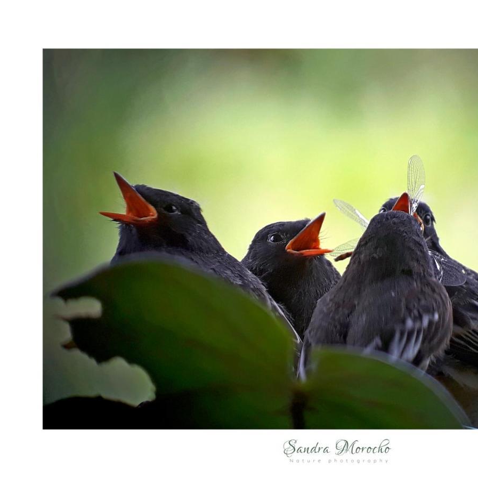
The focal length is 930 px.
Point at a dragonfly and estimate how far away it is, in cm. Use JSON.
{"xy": [410, 207], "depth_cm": 30.4}
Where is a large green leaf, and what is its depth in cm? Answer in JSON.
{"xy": [235, 360], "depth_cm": 23.6}
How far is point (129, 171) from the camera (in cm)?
31.3
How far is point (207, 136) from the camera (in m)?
0.33
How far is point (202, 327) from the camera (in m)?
0.23
